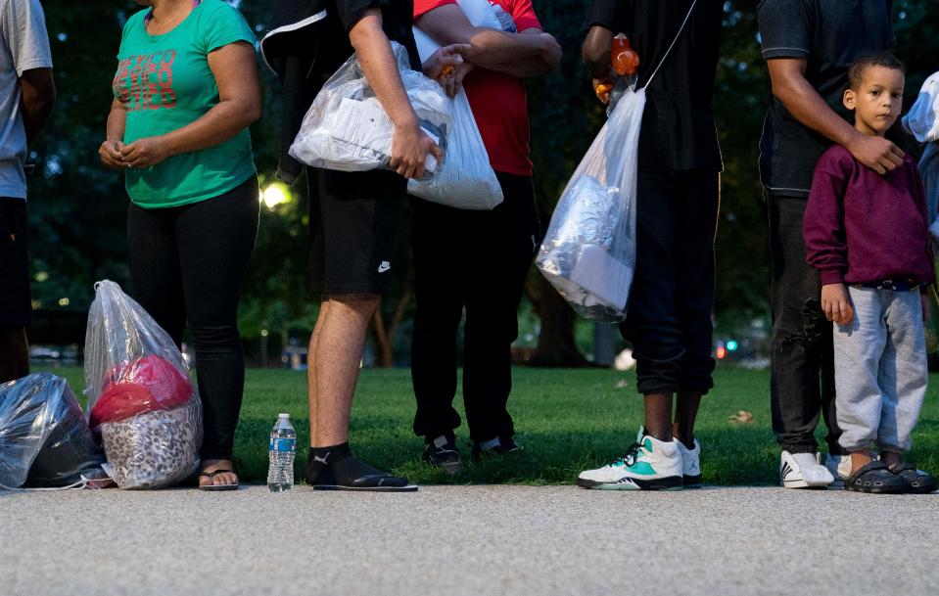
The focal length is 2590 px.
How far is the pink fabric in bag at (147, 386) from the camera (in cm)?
964.8
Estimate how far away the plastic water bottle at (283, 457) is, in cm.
957.8
